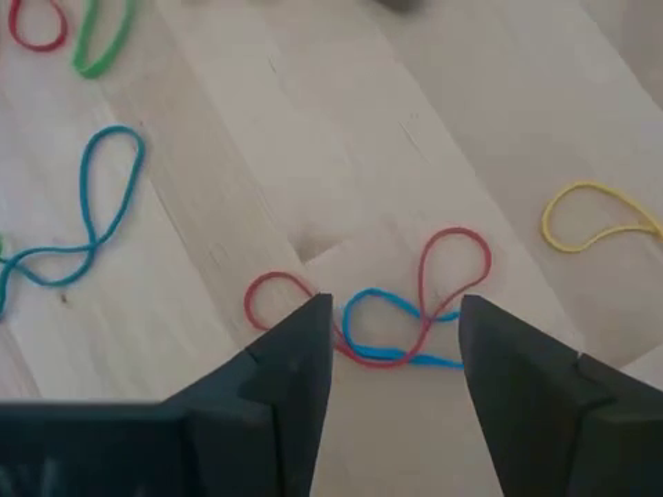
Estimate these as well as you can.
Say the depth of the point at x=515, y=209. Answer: ~8.2in.
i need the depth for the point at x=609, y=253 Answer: ~7.9in.
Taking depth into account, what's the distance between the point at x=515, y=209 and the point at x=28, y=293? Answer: ~9.4in.
